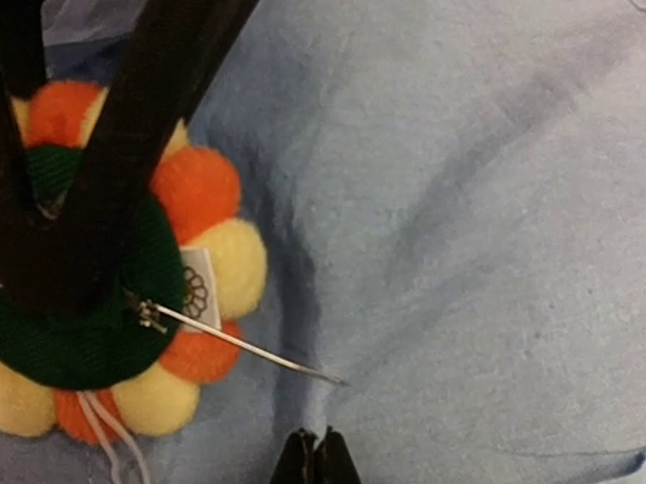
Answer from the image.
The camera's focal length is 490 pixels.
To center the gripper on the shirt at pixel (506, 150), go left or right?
right

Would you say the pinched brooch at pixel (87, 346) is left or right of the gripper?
left

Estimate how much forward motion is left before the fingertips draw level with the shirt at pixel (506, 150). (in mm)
49 millimetres

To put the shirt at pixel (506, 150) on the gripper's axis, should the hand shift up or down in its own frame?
up

